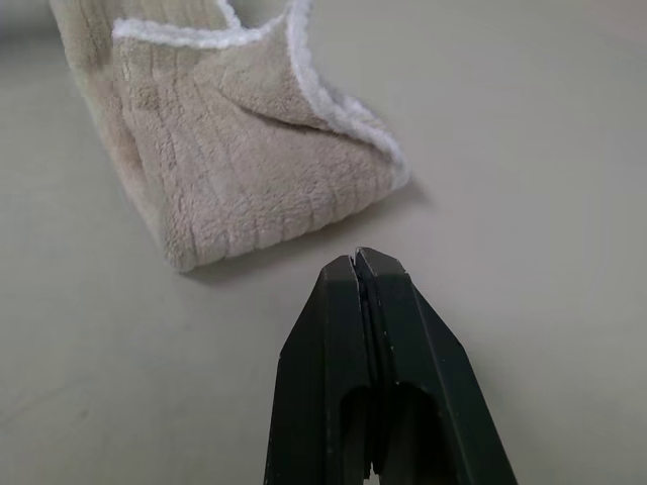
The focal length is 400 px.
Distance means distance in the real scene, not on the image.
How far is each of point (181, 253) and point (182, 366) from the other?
0.124ft

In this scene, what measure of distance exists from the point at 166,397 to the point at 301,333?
8.3 centimetres

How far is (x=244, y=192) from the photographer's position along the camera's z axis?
0.445ft

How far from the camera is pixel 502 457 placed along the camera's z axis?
54 millimetres

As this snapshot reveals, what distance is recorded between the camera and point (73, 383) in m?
0.131

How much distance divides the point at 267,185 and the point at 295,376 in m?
0.086

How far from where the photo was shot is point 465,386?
2.37 inches

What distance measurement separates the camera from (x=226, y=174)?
0.138 meters

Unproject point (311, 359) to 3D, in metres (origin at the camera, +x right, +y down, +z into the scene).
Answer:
(-0.001, 0.019, 0.063)

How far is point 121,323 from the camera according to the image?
141 millimetres

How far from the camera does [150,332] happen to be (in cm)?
13.9

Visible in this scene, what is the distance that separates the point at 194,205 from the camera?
0.443 ft

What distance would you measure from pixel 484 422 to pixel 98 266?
145mm

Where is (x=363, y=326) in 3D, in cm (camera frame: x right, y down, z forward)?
(0.7, 1.4, 6.6)

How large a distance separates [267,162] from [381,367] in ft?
0.317

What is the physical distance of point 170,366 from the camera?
0.438 ft

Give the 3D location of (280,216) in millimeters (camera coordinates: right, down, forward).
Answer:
(-13, -8, 134)
